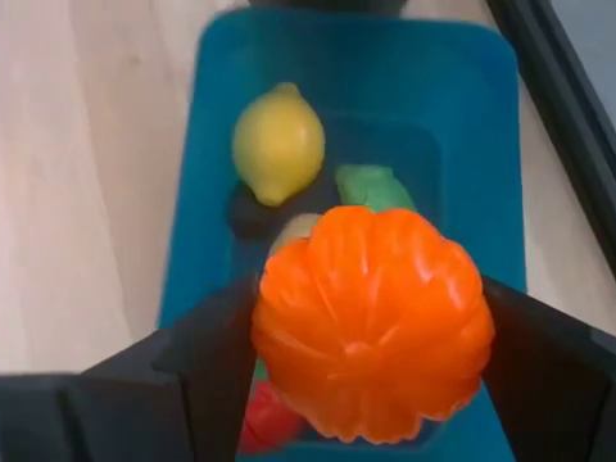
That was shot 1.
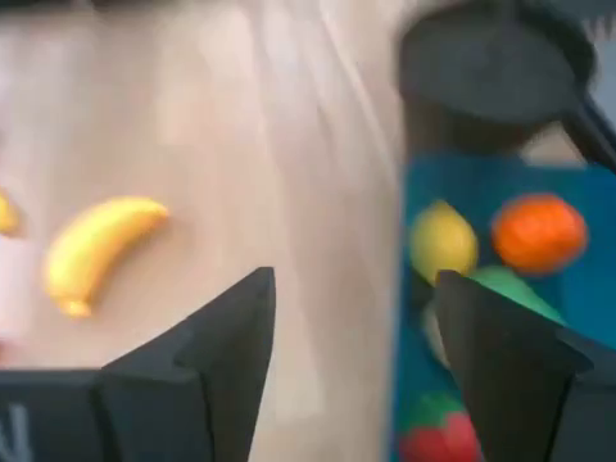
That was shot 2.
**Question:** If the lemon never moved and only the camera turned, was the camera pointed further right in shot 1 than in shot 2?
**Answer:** yes

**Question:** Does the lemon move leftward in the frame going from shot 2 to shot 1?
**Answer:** yes

